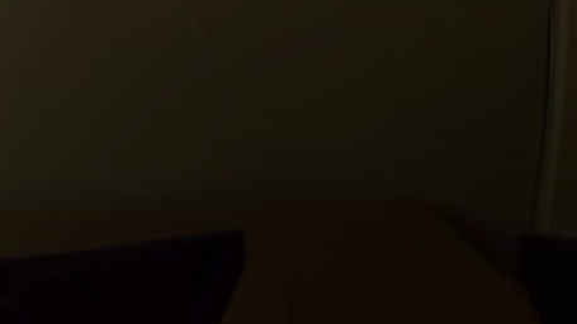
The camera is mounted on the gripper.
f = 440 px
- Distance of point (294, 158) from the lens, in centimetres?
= 59.9
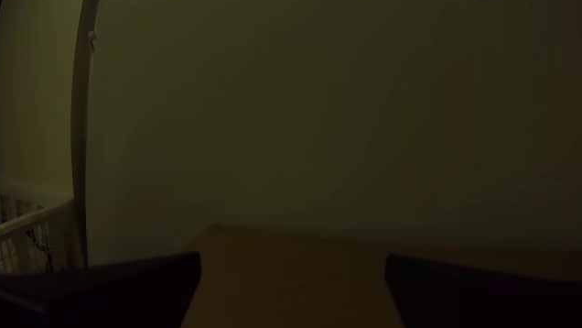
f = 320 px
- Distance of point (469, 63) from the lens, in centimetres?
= 48.8
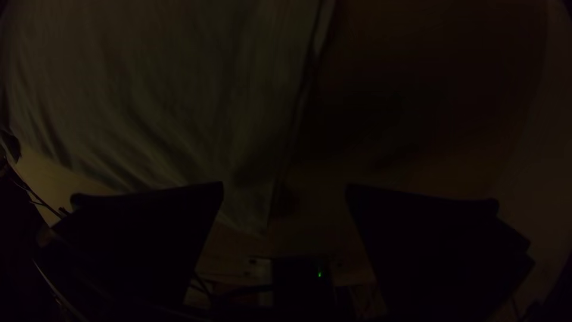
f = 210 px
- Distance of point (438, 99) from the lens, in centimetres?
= 10.0
